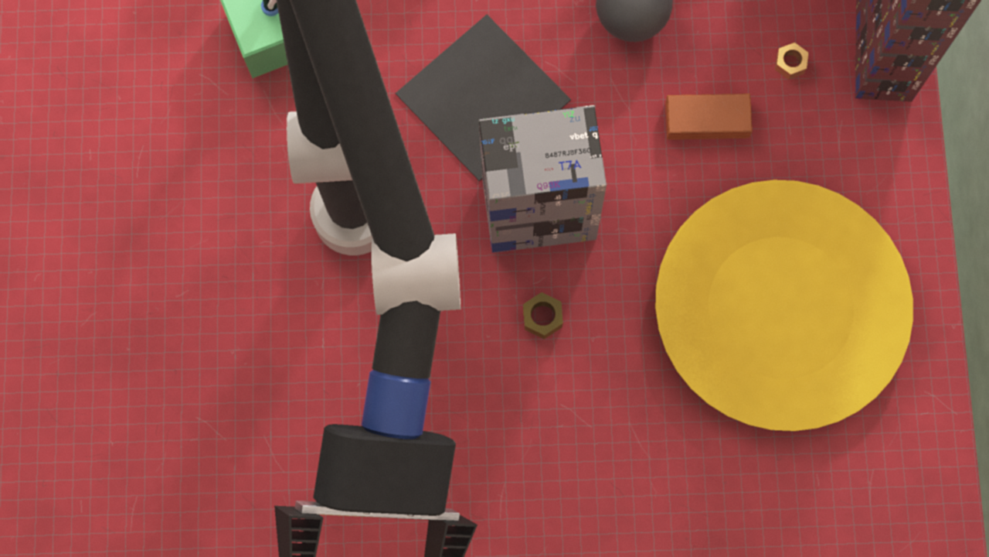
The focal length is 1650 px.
The plate near (784, 305) lies at roughly 1.39m from the camera.
The z-distance from the camera to the nut near (793, 52) is 1.44m.
The plate near (784, 305) and the nut near (793, 52) sit about 0.23m from each other.
